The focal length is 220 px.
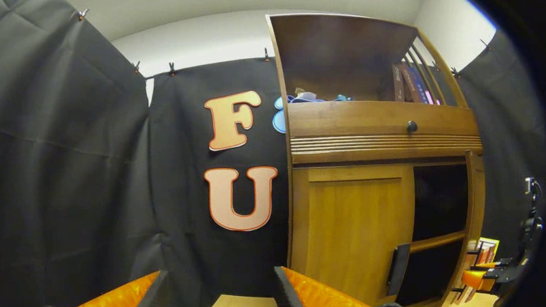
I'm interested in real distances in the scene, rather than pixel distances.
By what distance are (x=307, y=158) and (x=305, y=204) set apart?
107mm

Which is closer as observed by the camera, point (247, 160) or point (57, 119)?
point (57, 119)

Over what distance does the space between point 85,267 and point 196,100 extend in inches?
40.38

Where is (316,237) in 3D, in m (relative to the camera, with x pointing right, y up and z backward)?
(0.095, -0.189, -0.411)

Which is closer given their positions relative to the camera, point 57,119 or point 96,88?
point 57,119

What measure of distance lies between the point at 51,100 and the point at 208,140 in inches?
28.73

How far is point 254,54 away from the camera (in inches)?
47.24

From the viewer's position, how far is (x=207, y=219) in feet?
3.105

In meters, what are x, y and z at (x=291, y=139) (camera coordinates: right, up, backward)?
(0.040, 0.035, -0.465)

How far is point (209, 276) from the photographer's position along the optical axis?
2.940 feet

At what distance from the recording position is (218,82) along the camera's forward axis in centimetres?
111.2

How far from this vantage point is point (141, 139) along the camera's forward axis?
3.045 feet

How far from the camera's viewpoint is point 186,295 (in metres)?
0.830

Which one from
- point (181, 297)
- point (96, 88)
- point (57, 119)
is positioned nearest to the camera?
point (57, 119)

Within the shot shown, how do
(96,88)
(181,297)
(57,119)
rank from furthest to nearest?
(181,297), (96,88), (57,119)

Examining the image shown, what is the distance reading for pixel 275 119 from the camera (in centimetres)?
101.7

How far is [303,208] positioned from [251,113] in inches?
28.07

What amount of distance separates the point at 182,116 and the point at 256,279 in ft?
3.340

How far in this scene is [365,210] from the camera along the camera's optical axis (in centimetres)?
41.5

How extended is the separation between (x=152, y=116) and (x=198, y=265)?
0.933 metres

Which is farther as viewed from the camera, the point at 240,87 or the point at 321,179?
the point at 240,87

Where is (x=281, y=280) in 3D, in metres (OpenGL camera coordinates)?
(0.011, -0.094, -0.122)

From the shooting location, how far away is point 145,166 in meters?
0.901
